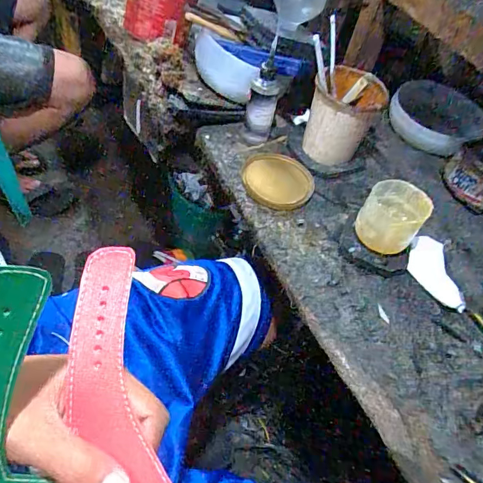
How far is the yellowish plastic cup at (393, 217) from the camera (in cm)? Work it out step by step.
Opposite edges: (413, 184), (368, 249)
Actual size: about 9.5 cm
Apparent size = sqrt((413 - 368)^2 + (249 - 184)^2) = 79 px
Focal length: about 420 px
Distance from the camera = focal length * actual size / apparent size = 420 * 9.5 / 79 = 50.5 cm
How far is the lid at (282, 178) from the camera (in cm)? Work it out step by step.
Opposite edges: (242, 181), (314, 181)
Actual size: about 9.8 cm
Apparent size = 314 - 242 = 72 px
Distance from the camera = focal length * actual size / apparent size = 420 * 9.8 / 72 = 57.2 cm
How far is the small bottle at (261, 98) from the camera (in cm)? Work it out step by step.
Opposite edges: (266, 62), (250, 143)
Actual size: about 11.4 cm
Apparent size = sqrt((266 - 250)^2 + (143 - 62)^2) = 83 px
Distance from the camera = focal length * actual size / apparent size = 420 * 11.4 / 83 = 57.7 cm
